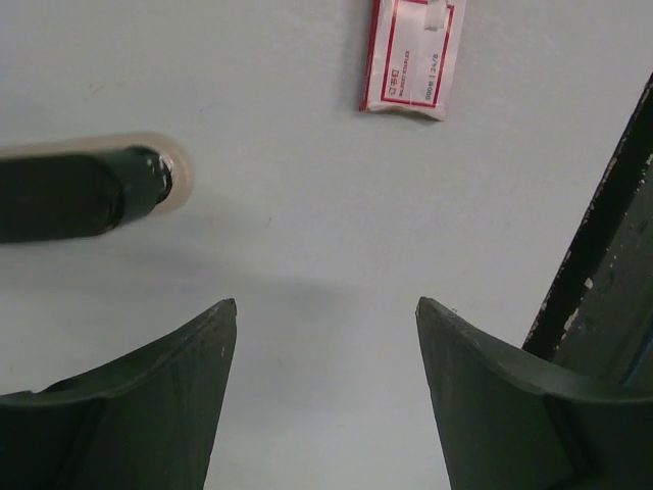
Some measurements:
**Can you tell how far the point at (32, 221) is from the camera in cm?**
12.3 centimetres

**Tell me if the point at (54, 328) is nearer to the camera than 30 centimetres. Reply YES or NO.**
YES

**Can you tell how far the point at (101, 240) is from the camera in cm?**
18.5 centimetres

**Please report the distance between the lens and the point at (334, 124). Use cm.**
18.8 centimetres

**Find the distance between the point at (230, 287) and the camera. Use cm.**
19.9 centimetres

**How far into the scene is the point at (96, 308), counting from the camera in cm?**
19.2 centimetres

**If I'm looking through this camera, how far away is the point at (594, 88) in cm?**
20.3 centimetres

